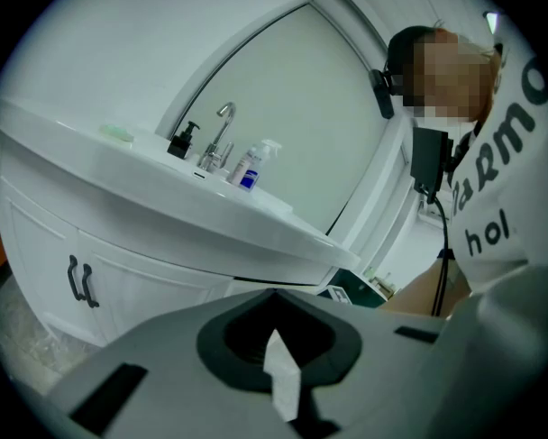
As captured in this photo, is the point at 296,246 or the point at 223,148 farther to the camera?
the point at 223,148

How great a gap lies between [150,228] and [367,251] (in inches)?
91.93

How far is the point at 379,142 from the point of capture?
1233 mm

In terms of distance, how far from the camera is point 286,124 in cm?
79.0

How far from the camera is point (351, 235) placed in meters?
1.269

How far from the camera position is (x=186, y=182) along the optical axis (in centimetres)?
12.2

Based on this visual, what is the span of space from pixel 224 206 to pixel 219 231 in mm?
32

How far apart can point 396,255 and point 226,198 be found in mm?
3745

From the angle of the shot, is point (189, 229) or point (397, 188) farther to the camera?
point (397, 188)

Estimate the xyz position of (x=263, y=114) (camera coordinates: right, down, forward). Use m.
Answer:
(-0.065, -0.636, 0.711)

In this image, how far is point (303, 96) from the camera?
743 millimetres

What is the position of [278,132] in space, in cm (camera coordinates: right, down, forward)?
(3.0, -56.0, 79.6)

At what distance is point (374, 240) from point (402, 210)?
3.725ft

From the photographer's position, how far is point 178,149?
394 millimetres

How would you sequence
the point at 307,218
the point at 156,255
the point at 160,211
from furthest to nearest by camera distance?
the point at 307,218
the point at 156,255
the point at 160,211

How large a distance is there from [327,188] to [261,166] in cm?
81.0

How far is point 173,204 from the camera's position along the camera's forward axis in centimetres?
12.4

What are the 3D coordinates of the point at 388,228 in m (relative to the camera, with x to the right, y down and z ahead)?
(1.702, 0.127, 1.674)

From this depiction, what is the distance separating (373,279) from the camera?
2.180 m

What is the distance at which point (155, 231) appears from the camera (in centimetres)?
15.5

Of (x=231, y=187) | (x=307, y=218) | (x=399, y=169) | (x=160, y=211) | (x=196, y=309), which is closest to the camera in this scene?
(x=196, y=309)

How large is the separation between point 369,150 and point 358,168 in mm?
286
